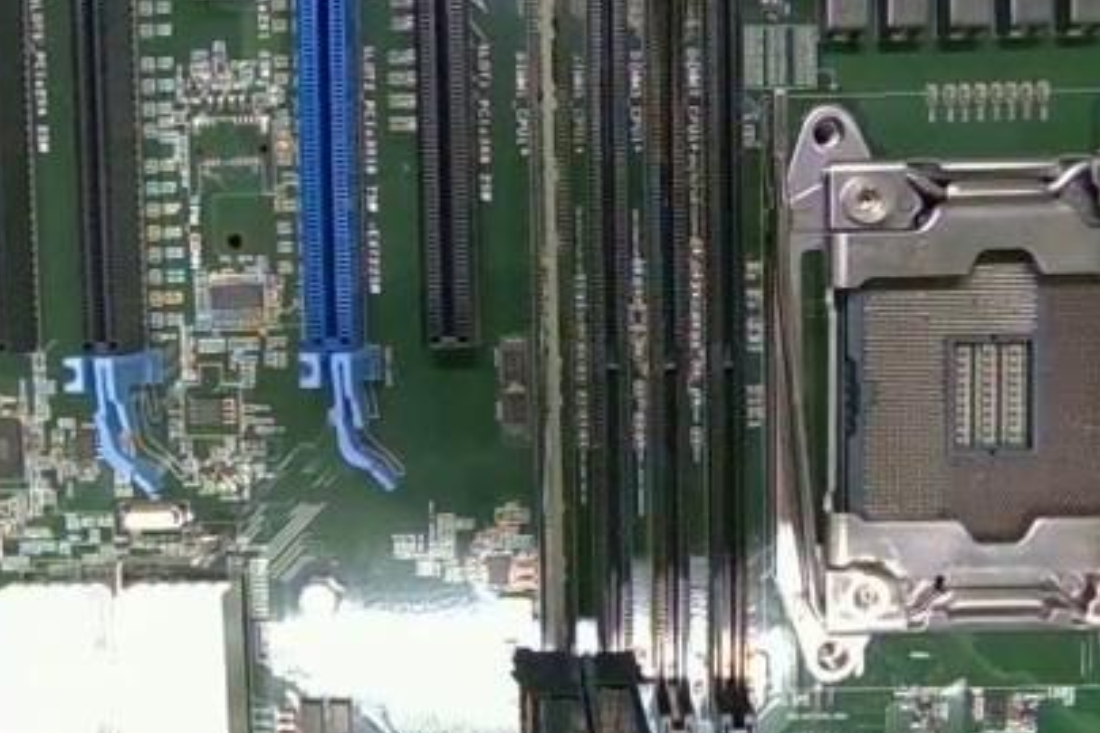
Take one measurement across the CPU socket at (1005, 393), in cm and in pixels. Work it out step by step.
Real span ~ 8.3 cm
Edge pixels: (1004, 162), (1008, 629)
Span in the image = sqrt((1008 - 1004)**2 + (629 - 162)**2) = 467 px
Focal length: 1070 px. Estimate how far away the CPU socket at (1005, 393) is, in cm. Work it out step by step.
Depth = focal length * real span / span in the image = 1070 * 8.3 / 467 = 19.0 cm
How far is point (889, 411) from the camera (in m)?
0.190
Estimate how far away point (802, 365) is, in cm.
19.0
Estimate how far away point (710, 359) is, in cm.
19.2
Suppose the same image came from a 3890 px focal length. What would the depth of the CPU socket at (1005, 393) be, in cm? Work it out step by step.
Depth = focal length * real span / span in the image = 3890 * 8.3 / 467 = 69.1 cm
